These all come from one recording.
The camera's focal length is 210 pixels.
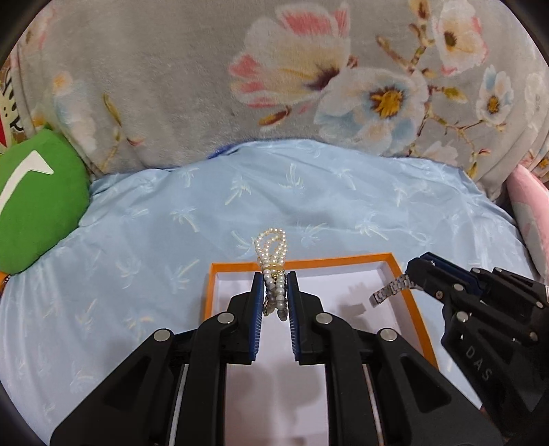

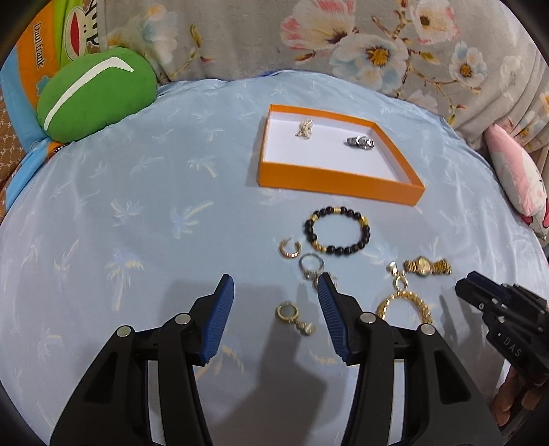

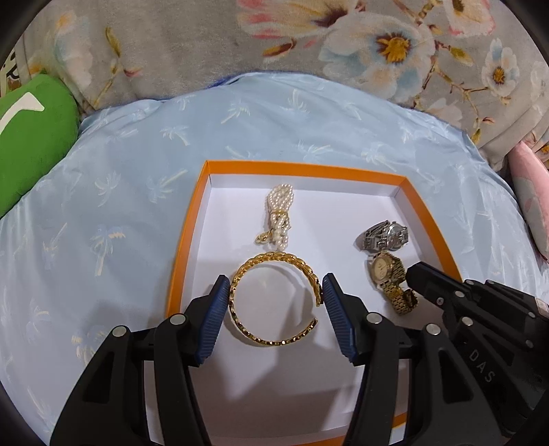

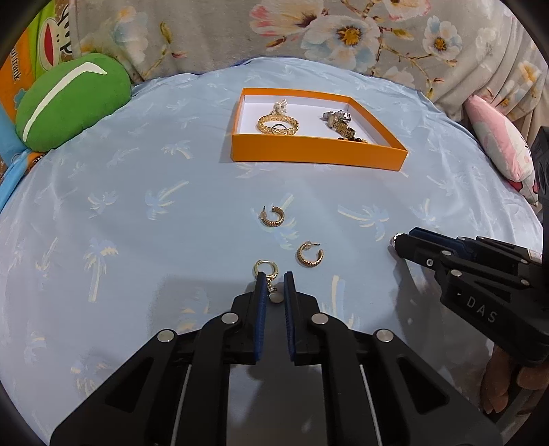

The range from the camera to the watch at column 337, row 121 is 0.282 m.
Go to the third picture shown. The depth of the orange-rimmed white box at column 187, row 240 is 0.130 m.
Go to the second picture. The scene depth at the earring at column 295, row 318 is 0.138 m.
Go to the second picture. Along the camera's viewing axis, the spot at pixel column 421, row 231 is 0.210 m out.
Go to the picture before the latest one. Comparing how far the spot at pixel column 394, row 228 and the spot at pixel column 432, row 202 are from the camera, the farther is the spot at pixel column 432, row 202.
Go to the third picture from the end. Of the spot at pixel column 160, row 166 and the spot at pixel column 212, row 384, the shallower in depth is the spot at pixel column 212, row 384.
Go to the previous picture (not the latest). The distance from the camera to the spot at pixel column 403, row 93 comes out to 0.308 m.
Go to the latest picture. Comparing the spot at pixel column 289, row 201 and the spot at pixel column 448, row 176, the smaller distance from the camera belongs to the spot at pixel column 289, row 201.
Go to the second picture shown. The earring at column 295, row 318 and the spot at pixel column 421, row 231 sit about 0.186 m from each other.
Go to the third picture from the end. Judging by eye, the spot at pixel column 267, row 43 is 0.392 m from the camera.
